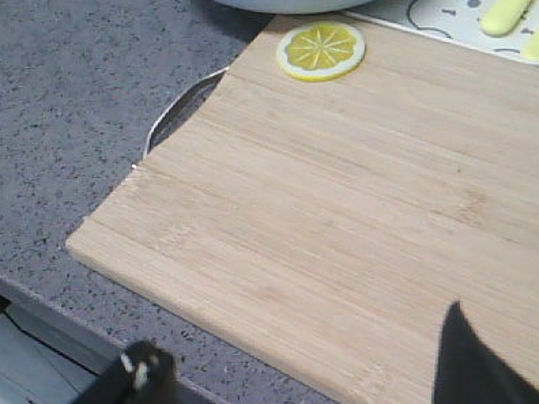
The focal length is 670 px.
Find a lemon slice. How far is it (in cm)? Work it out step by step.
Position in the image: (320, 51)
Edge pixels: (276, 51), (364, 51)
Size in the image = 364 - 276 = 88 px
Real size ≈ 5.7 cm
Depth = focal length * real size / size in the image = 670 * 5.7 / 88 = 43.4 cm
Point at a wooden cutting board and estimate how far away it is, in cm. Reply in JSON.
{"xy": [311, 221], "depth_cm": 35.8}
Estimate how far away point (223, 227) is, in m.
0.363
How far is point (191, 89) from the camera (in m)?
0.451
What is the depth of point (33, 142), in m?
0.447
